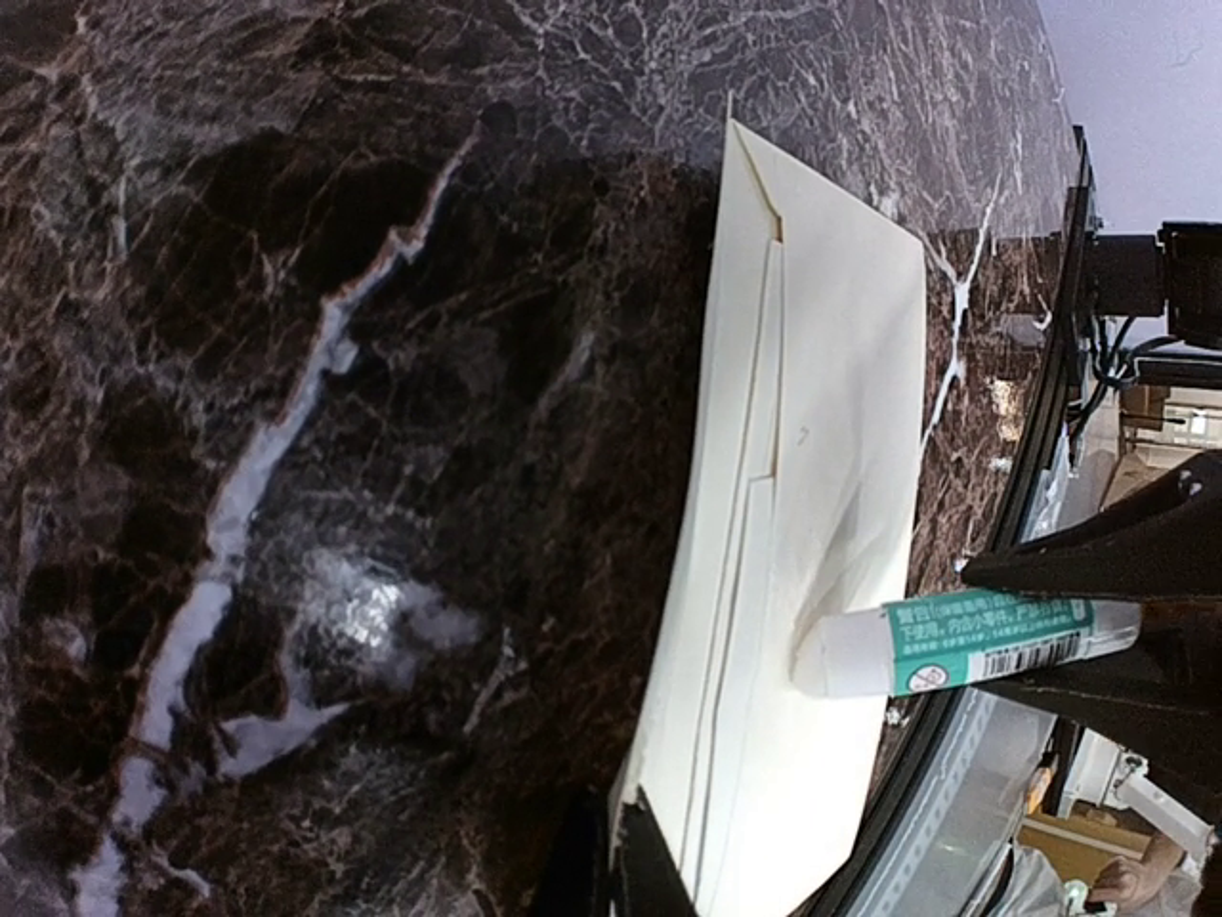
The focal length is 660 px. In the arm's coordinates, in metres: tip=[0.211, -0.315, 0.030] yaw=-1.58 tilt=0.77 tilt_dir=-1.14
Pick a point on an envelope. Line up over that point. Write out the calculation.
Envelope: pixel (749, 768)
Going straight down, the gripper lands at: (546, 766)
Error right in the picture ≈ 0.059 m
Error up in the picture ≈ -0.028 m
Picture right, in the arm's axes = (cos(yaw), sin(yaw)) = (cos(-1.58), sin(-1.58)) = (-0.009, -1.000)
Picture up, in the arm's axes = (-sin(yaw), cos(yaw)) = (1.000, -0.009)
Move = error right * picture right + error up * picture up = 0.059 * (-0.009, -1.000) + (-0.028) * (1.000, -0.009) = (-0.029, -0.059) m
Goal = tip + move = (0.211, -0.315) + (-0.029, -0.059) = (0.182, -0.374) m
Distance to move = sqrt((-0.029)^2 + (-0.059)^2) = 0.066 m
Lined up before moving (within 0.02 m)? 0.066 >= 0.02, so no
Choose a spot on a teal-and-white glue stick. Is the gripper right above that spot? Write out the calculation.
Teal-and-white glue stick: pixel (961, 639)
Going straight down, the gripper lands at: (546, 766)
Error right in the picture ≈ 0.088 m
Error up in the picture ≈ 0.007 m
Picture right, in the arm's axes = (cos(yaw), sin(yaw)) = (cos(-1.58), sin(-1.58)) = (-0.009, -1.000)
Picture up, in the arm's axes = (-sin(yaw), cos(yaw)) = (1.000, -0.009)
Move = error right * picture right + error up * picture up = 0.088 * (-0.009, -1.000) + 0.007 * (1.000, -0.009) = (0.006, -0.088) m
Goal = tip + move = (0.211, -0.315) + (0.006, -0.088) = (0.217, -0.403) m
Distance to move = sqrt(0.006^2 + (-0.088)^2) = 0.088 m
Lined up (within 0.02 m)? 0.088 >= 0.02, so no
